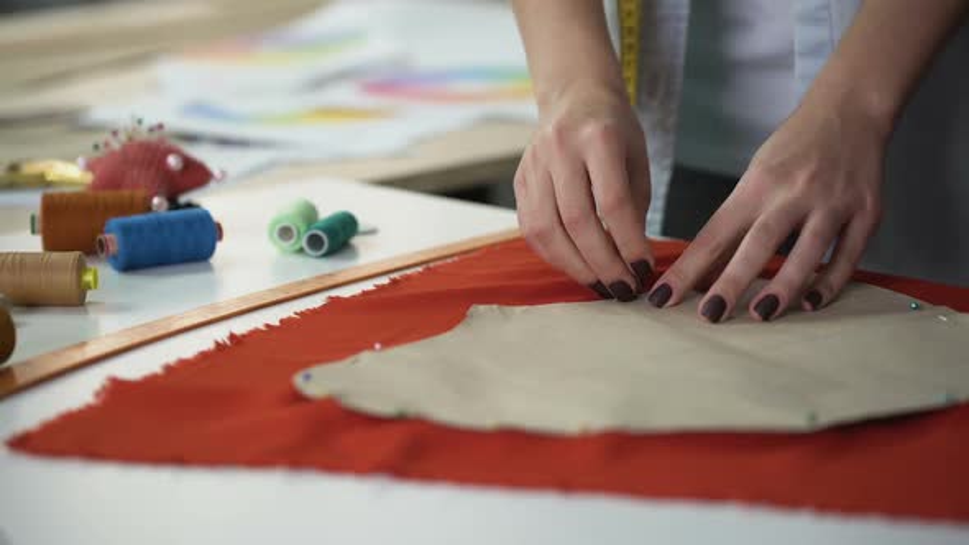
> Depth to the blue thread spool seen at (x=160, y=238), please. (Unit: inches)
35.7
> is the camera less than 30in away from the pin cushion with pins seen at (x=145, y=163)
No.
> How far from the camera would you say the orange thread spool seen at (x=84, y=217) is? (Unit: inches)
36.6
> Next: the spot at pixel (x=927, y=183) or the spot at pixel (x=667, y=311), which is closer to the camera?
spot at pixel (x=667, y=311)
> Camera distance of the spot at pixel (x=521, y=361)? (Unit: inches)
29.3
